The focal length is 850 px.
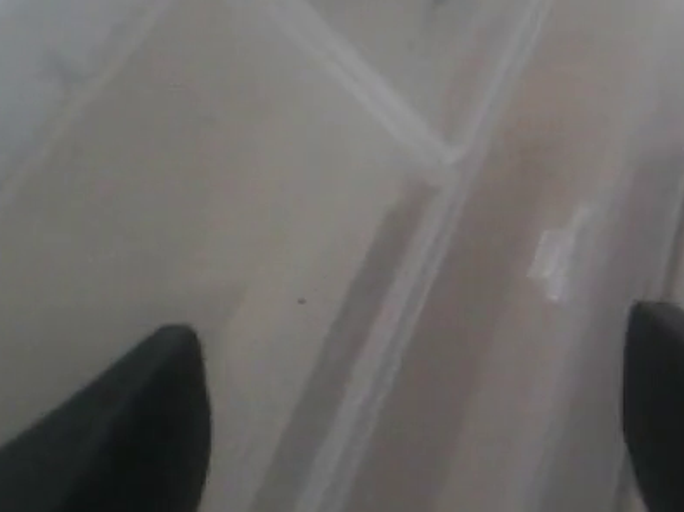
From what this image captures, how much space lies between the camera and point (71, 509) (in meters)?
0.081

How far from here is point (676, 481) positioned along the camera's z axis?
83 mm

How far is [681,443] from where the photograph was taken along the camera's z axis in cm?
8.0

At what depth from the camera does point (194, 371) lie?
0.118 meters

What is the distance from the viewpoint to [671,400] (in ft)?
0.283

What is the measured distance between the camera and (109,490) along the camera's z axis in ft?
0.296

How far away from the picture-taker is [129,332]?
0.161 meters

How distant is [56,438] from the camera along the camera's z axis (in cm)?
8.9
